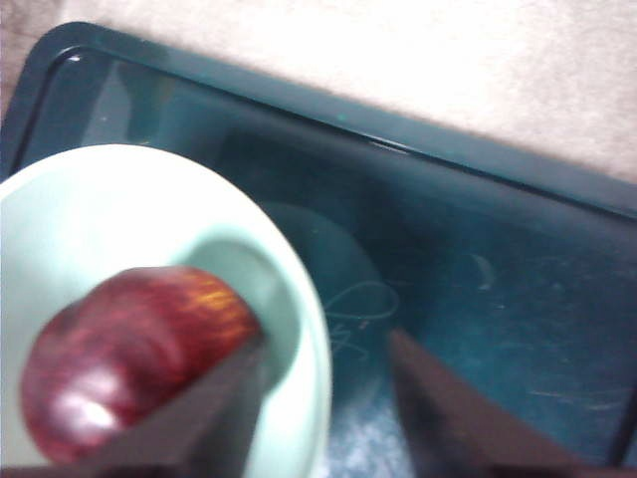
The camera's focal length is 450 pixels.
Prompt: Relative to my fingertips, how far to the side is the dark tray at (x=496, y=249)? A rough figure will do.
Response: Right: 5 centimeters

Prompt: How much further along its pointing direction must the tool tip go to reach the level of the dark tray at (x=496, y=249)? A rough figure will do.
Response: Around 3 centimeters

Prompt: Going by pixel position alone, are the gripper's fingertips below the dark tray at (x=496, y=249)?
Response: Yes

